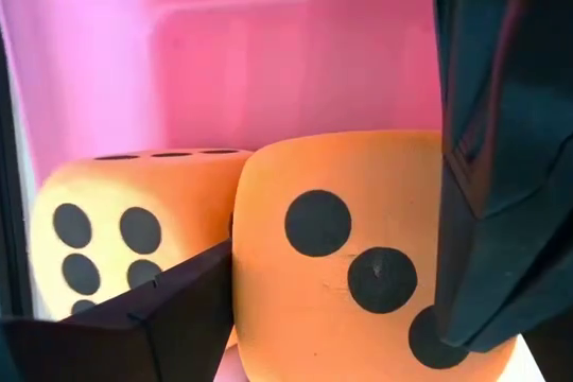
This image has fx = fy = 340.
**Question:** Tell me the sideways offset of the die at pixel [336, 203] relative to the end effector. A rough figure will do.
**Answer:** Left: 1 centimetre.

**Question:** Would the jaws have to travel up or down in the wrist-cam image to be aimed directly at the die at pixel [336, 203]?
[a] down
[b] up
**Answer:** [b]

